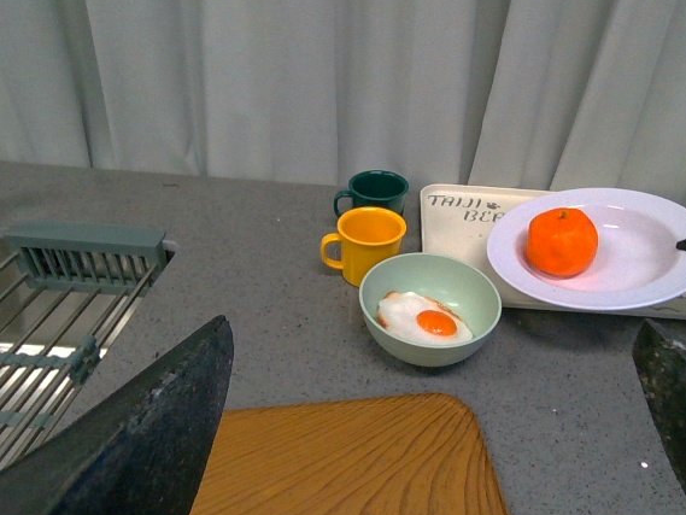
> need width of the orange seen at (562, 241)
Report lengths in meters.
Around 0.068 m.
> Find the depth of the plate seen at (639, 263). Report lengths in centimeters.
Around 46.5 cm.
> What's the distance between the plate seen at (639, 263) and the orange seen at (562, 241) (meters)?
Around 0.080 m.
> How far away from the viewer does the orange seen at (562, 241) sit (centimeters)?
Around 46.2 cm.
